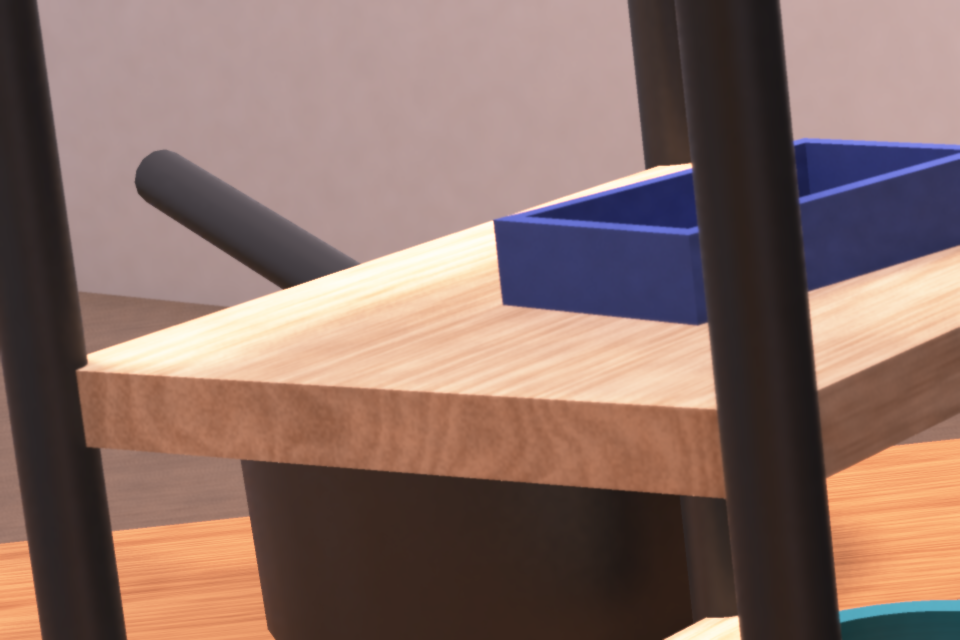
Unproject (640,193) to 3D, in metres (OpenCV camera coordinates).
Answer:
(0.037, -0.030, 0.768)

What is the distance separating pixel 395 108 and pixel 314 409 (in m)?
3.862

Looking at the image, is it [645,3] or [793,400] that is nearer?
[793,400]

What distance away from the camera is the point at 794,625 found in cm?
61.6

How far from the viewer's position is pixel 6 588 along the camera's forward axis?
1135 millimetres

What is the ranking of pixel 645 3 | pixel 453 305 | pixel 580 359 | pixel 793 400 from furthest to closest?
pixel 645 3 → pixel 453 305 → pixel 580 359 → pixel 793 400

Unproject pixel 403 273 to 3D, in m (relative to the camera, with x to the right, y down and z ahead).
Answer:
(-0.019, -0.011, 0.803)

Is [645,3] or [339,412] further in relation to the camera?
[645,3]

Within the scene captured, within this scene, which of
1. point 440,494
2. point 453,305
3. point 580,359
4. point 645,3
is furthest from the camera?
point 440,494

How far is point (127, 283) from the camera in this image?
5089 mm

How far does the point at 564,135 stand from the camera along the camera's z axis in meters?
4.304

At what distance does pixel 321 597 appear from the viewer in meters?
1.001

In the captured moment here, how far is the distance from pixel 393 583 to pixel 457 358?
294 millimetres

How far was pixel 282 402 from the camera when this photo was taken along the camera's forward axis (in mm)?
695

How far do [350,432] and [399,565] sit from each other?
0.982 feet

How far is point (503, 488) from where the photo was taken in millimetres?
967

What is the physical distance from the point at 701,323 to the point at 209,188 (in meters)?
0.528

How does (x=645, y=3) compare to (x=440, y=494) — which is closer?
(x=645, y=3)

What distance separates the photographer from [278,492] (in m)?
1.006

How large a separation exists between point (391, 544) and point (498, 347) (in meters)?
0.283

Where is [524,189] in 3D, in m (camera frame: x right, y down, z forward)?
(0.059, -0.174, 4.383)

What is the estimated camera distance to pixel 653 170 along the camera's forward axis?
91.4 centimetres

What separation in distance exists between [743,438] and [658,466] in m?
0.030
